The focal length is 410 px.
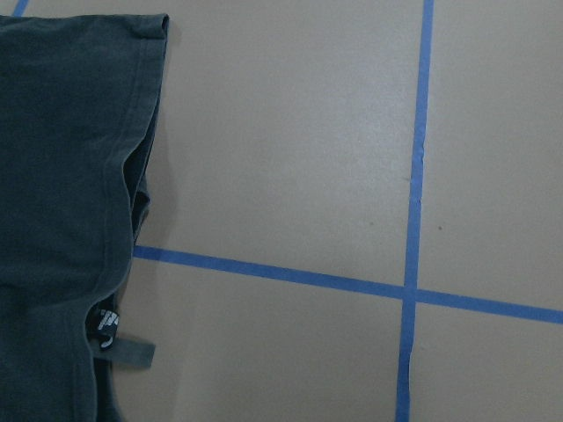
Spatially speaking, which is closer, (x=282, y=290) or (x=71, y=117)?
(x=282, y=290)

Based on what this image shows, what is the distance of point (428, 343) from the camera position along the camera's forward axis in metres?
0.295

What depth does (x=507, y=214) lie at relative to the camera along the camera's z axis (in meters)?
0.329

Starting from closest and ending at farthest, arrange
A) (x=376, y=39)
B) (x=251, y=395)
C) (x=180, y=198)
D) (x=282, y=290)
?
1. (x=251, y=395)
2. (x=282, y=290)
3. (x=180, y=198)
4. (x=376, y=39)

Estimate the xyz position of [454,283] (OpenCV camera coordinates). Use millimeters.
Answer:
(131, 56, 310)

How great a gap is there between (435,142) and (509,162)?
0.210 ft

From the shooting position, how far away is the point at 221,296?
0.307 metres

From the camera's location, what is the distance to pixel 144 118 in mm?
352

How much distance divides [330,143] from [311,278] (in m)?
0.119

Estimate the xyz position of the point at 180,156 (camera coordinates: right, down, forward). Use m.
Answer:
(-0.087, -0.045, 0.348)

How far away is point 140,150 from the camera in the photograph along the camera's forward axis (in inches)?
13.35

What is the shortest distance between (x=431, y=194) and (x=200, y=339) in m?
0.215

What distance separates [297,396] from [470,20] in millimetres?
379

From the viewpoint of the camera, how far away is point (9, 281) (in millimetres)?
309

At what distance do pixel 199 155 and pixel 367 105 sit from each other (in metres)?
0.156

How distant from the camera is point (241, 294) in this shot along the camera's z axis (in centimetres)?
30.8

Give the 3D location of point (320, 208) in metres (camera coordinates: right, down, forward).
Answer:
(0.031, -0.001, 0.332)

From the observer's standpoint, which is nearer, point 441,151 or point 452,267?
point 452,267

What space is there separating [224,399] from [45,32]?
375 millimetres

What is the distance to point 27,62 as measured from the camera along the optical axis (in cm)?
37.9

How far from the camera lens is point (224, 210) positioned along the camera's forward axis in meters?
0.331

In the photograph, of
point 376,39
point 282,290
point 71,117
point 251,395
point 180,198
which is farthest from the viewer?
point 376,39

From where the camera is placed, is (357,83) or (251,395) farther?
(357,83)
